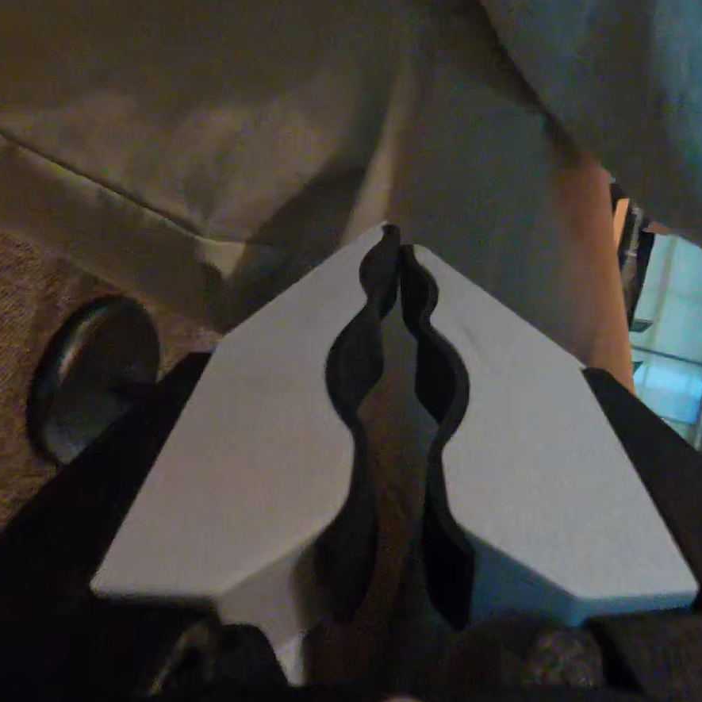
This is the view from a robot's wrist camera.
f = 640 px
Estimate depth: point (393, 623). Round it. Don't use digits. -> fourteen centimetres
distance camera point (30, 553)
Round it. Don't use digits. -> seven centimetres
Is it point (435, 315) or point (630, 509) that's farther from the camera? -> point (435, 315)
Give me the range from the camera to point (303, 510). Round it. Don't use digits. -> eight centimetres
Report the point-to-point distance between point (224, 523) and point (30, 553). Round it. Don't use digits. -> two centimetres
Estimate the distance between the camera and point (591, 435). Round it. Don't use digits. -> eight centimetres
Depth reading at point (224, 523)? Round it. Don't use digits. -> eight centimetres
